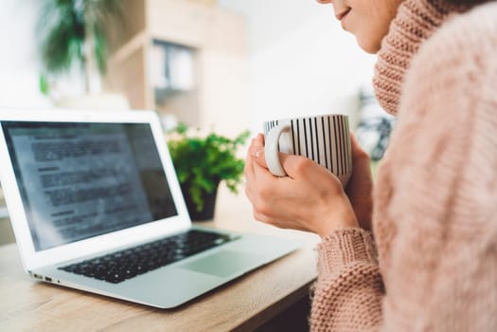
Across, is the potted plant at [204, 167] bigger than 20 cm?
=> No.
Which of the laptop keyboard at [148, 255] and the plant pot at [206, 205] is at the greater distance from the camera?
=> plant pot
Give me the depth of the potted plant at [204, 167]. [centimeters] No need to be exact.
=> 92
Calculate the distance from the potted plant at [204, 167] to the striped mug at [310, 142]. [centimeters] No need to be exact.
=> 34
